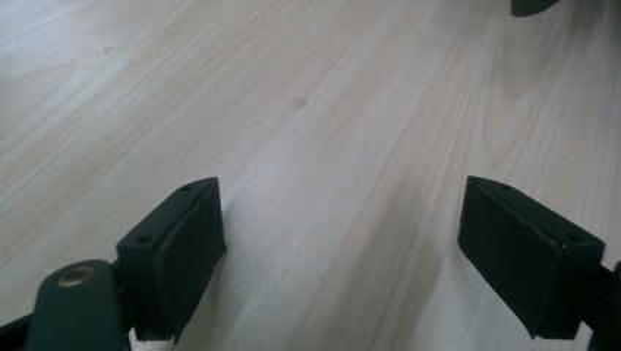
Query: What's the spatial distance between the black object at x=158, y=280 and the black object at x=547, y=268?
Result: roughly 8.6 cm
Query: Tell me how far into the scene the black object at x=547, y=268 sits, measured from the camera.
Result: About 7.1 cm from the camera.
